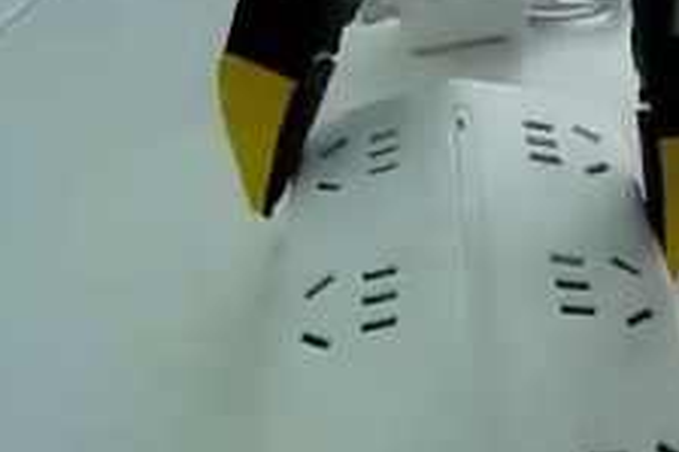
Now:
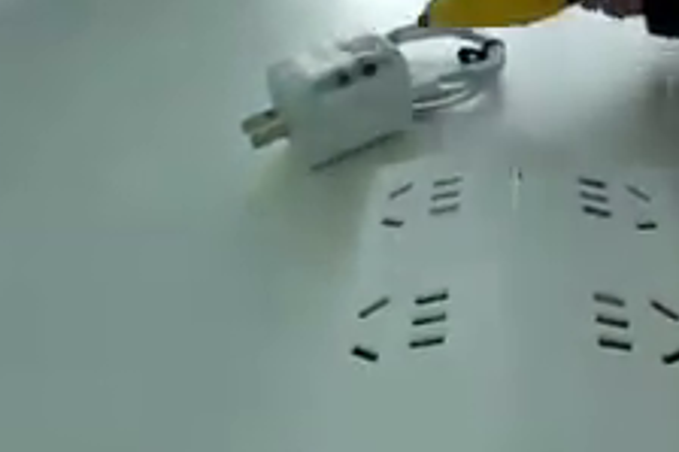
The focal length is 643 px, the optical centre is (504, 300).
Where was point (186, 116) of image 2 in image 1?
out of view
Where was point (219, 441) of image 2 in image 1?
[251, 297]
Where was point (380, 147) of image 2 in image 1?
[485, 46]
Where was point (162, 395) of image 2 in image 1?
[212, 244]
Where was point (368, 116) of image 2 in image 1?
[478, 15]
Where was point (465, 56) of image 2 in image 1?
out of view
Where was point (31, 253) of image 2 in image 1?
[128, 87]
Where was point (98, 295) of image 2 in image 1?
[179, 138]
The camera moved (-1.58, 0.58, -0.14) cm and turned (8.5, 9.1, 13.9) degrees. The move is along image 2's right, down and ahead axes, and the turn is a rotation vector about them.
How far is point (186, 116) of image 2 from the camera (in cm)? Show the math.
In image 1: out of view, so can't triangulate
Depth ≈ 27.4 cm
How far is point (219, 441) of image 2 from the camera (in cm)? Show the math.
In image 1: (251, 297)
Lens distortion: too large to triangulate
Depth ≈ 15.1 cm
